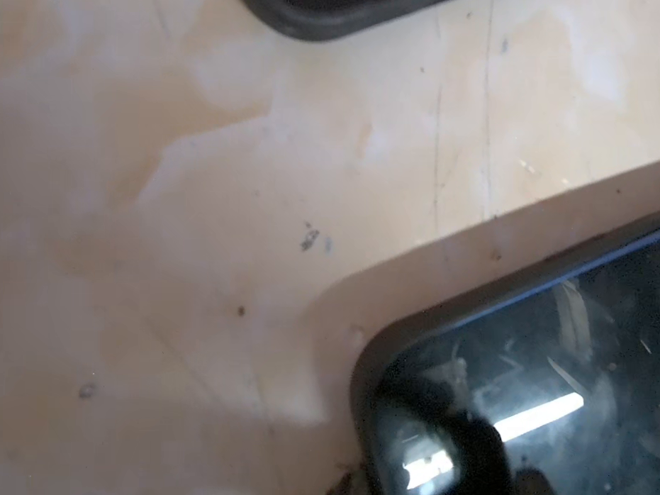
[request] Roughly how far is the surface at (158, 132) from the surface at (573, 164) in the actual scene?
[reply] The actual distance between the surface at (158, 132) and the surface at (573, 164) is close to 88 mm.
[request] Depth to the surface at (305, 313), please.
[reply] The estimated depth of the surface at (305, 313) from the camera is 96 mm.
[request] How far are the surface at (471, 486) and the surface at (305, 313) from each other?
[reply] From the surface at (471, 486) to the surface at (305, 313) it is 47 mm.
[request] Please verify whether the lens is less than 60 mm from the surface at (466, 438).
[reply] Nope.
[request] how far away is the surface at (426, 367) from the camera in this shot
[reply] The camera sees the surface at (426, 367) at a depth of 91 mm.
